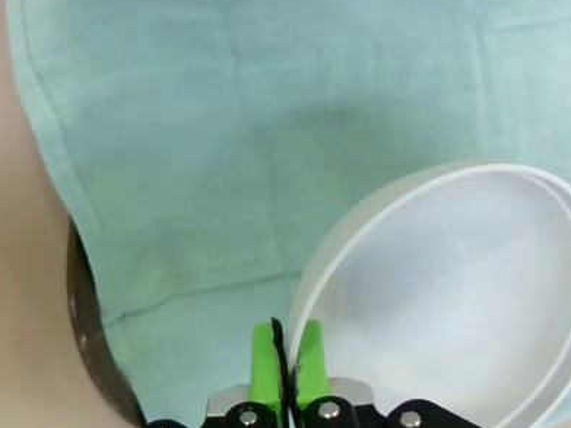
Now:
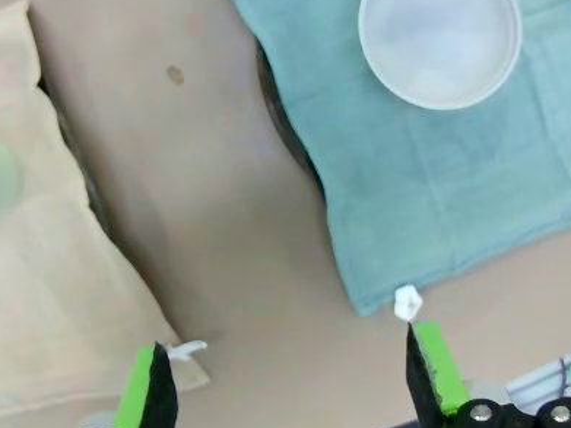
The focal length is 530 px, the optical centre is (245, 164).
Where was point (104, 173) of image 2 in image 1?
out of view
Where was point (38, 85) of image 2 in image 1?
out of view
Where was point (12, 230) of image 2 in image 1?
out of view
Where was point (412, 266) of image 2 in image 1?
out of view
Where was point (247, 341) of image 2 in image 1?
out of view
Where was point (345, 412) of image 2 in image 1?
out of view
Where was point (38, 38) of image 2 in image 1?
out of view
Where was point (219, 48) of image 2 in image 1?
[17, 191]
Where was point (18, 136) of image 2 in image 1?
out of view
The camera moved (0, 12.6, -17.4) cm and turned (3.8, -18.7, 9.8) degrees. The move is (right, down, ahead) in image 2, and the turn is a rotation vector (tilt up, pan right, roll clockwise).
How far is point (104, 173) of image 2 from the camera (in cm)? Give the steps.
Match in image 1: out of view, so can't triangulate
Depth by eye ≈ 41.5 cm
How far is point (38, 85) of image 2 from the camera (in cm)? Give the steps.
Match in image 1: out of view, so can't triangulate
Depth by eye ≈ 39.5 cm
